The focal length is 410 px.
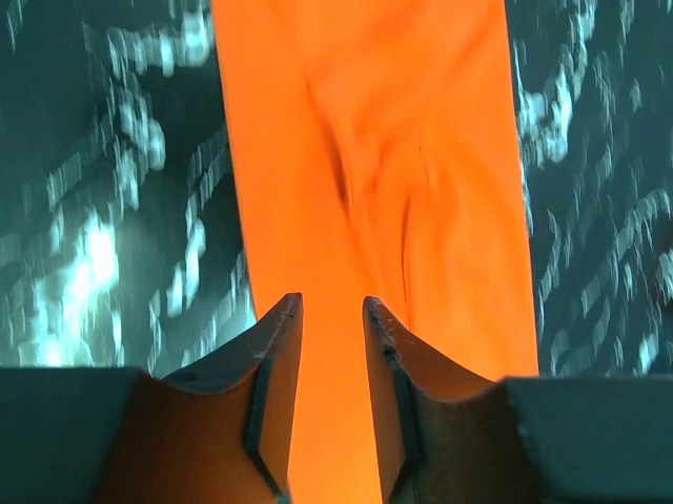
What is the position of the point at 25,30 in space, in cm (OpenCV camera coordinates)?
(-17.3, -12.5, 22.5)

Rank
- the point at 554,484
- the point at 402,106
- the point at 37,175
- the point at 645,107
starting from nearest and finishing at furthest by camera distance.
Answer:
the point at 554,484 < the point at 37,175 < the point at 402,106 < the point at 645,107

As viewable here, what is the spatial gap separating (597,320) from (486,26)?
27.3 cm

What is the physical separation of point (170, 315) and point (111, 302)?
0.035 m

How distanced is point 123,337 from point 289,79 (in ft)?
0.639

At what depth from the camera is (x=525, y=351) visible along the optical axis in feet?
1.134

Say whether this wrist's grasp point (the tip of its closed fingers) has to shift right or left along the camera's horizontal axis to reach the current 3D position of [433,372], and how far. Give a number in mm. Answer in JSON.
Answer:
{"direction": "right", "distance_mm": 21}

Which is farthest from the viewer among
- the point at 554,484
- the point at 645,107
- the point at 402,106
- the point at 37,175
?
the point at 645,107

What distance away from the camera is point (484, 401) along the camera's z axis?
1.57 inches

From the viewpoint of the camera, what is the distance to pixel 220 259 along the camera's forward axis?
0.267 meters

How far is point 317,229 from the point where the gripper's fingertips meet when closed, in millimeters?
135

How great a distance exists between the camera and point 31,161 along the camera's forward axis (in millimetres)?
231

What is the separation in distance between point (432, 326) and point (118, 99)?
0.857 ft

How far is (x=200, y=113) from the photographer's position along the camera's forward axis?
0.838ft

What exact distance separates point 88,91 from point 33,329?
14.3 centimetres

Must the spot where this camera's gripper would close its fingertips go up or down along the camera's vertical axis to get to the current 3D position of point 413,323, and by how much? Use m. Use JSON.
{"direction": "down", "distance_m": 0.032}

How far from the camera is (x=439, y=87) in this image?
296mm

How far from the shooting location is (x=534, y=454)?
33 mm

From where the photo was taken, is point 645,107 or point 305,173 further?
point 645,107

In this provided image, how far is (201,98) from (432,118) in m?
0.159

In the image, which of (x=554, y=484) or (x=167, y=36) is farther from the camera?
(x=167, y=36)

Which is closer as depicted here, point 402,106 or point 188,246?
point 188,246

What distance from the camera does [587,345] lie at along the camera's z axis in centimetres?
37.1

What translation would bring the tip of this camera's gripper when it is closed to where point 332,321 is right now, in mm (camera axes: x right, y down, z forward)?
(-2, 27, 141)

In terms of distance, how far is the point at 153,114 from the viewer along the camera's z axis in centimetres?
24.8

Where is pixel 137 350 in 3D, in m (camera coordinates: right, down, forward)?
(-0.126, 0.059, 0.256)

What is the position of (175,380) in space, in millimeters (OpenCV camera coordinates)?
(-29, 22, 73)
